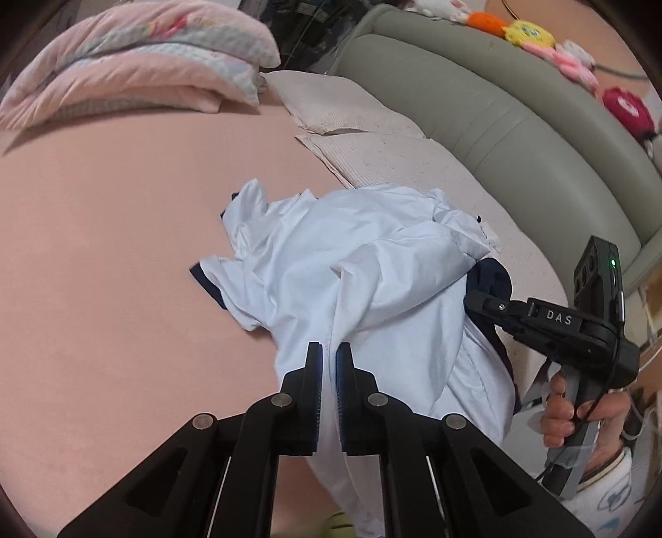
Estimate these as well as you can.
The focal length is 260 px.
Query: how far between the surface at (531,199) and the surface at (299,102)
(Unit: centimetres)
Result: It comes to 72.1 cm.
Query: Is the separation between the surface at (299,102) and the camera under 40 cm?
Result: no
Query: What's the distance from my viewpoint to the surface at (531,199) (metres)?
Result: It's about 0.464 m away.
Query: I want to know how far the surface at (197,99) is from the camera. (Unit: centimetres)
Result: It's about 45.9 cm away.
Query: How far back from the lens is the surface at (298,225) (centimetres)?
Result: I'd say 25.8 cm.
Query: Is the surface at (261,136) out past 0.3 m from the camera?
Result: yes
